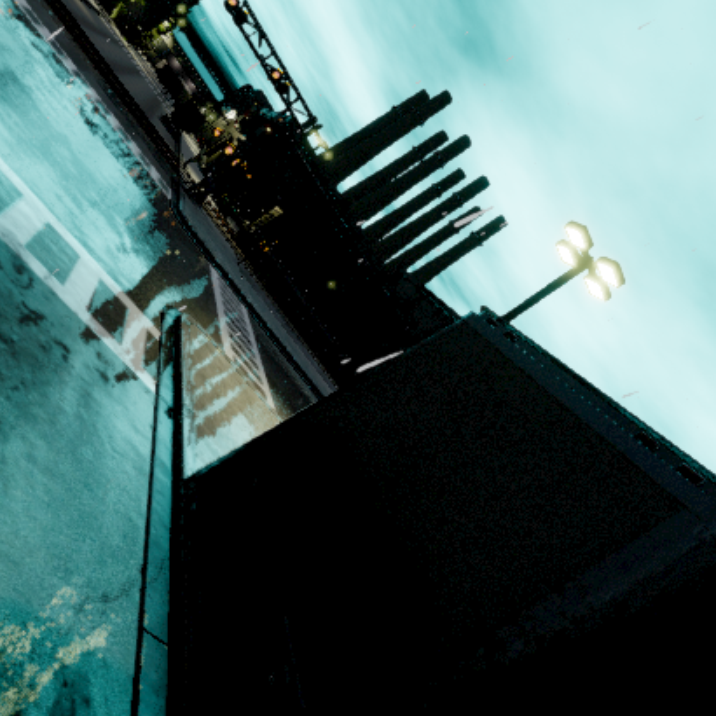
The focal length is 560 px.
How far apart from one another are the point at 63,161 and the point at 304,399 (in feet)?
49.0

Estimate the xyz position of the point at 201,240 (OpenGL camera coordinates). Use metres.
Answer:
(-7.17, 5.53, -25.71)

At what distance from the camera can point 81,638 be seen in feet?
17.3

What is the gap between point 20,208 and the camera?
9.87m

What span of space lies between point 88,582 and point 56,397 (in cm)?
259

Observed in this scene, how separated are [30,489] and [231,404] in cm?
763

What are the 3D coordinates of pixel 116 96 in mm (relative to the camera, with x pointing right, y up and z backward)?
(-13625, 14858, -31175)

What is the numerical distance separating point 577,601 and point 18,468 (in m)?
5.54

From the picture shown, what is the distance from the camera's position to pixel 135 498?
755 centimetres

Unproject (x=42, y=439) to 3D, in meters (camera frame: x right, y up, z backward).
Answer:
(-3.58, -0.90, -6.51)

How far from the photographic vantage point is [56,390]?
291 inches

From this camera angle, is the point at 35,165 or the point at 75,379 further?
the point at 35,165

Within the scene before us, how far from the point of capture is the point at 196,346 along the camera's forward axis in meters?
13.8

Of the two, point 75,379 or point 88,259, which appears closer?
point 75,379

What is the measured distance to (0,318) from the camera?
722 cm

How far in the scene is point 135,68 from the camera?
219ft

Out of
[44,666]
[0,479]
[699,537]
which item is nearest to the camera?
[699,537]

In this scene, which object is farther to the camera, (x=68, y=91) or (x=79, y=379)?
(x=68, y=91)

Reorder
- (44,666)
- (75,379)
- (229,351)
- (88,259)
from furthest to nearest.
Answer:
(229,351) → (88,259) → (75,379) → (44,666)

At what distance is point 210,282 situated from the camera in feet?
74.9

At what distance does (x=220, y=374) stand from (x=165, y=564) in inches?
297

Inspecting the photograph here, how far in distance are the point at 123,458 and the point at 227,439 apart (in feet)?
12.4

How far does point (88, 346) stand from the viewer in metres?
9.01
